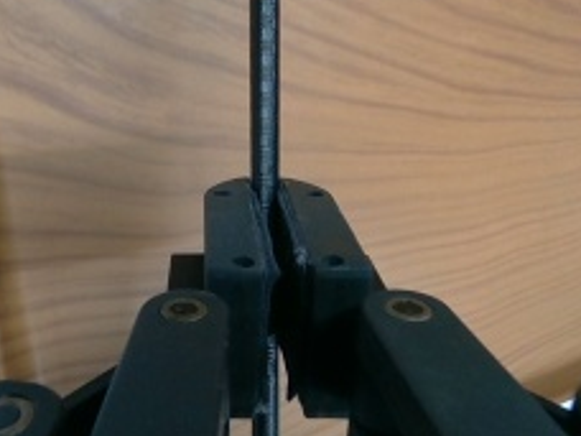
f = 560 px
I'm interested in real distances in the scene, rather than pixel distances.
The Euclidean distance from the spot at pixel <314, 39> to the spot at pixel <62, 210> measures 8.1 cm.
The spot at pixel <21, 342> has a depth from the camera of 11.1 cm.
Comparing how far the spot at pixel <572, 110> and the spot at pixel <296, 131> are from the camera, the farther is the spot at pixel <572, 110>.
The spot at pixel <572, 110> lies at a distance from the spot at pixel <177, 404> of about 20.1 cm.
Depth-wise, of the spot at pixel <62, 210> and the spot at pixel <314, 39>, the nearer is the spot at pixel <62, 210>.
